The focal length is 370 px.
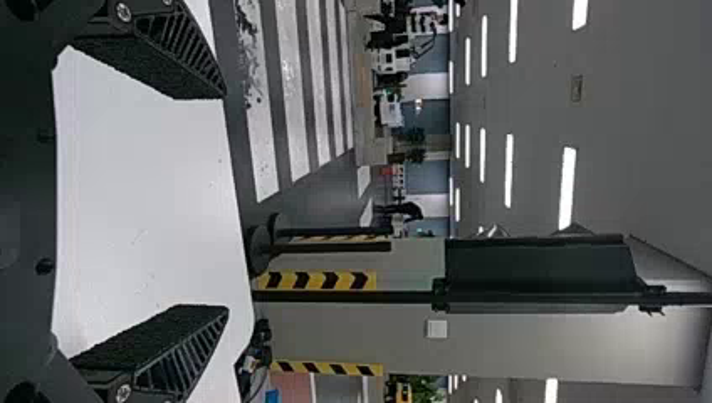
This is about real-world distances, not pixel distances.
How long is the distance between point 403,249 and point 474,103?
7427mm

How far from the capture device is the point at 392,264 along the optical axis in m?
2.544

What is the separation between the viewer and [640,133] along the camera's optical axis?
262.8 centimetres

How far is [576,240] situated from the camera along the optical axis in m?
1.468

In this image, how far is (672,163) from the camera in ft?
7.629

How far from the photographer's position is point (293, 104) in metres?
3.241

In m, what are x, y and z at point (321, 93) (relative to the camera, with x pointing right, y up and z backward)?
(-0.469, 1.251, -4.267)

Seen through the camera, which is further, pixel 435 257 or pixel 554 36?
pixel 554 36

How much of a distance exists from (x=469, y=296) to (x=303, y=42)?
303.2 centimetres

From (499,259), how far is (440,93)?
1257.2cm

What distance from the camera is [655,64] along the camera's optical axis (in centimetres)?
246.8

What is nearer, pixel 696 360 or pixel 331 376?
pixel 696 360

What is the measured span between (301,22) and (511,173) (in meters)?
4.217

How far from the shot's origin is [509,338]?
7.417ft

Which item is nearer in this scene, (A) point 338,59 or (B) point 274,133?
(B) point 274,133

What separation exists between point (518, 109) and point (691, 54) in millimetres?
3520

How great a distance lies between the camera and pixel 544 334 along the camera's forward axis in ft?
7.314

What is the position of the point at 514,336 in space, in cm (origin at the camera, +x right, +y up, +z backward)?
(95.1, -85.1, -225.5)

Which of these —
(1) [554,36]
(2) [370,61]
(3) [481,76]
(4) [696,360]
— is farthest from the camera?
(3) [481,76]

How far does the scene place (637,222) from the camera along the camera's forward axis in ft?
8.809

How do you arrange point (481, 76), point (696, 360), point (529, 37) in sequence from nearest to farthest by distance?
point (696, 360) → point (529, 37) → point (481, 76)

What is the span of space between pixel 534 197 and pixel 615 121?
83.55 inches

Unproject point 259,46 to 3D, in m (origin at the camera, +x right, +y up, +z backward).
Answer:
(-0.710, 1.070, -2.524)
